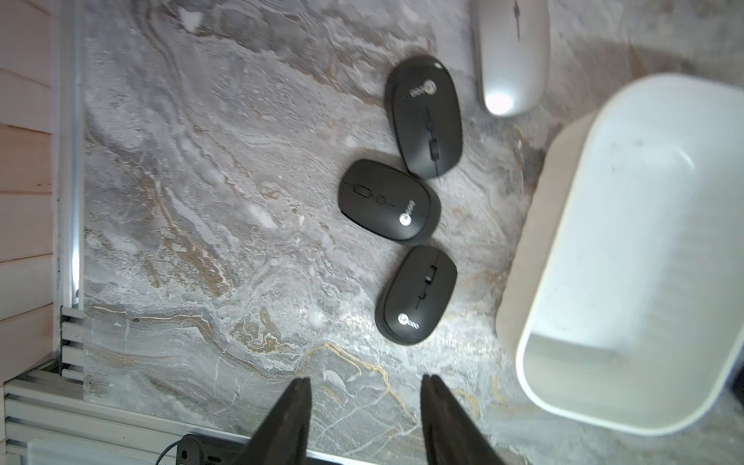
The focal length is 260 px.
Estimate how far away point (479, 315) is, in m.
0.269
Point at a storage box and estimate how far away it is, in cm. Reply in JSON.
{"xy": [644, 241], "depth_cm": 24.8}
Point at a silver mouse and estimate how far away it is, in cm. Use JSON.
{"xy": [511, 56], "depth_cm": 21.3}
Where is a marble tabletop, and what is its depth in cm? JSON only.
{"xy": [201, 201], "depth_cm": 26.3}
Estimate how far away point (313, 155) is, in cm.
25.2
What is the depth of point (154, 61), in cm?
24.5
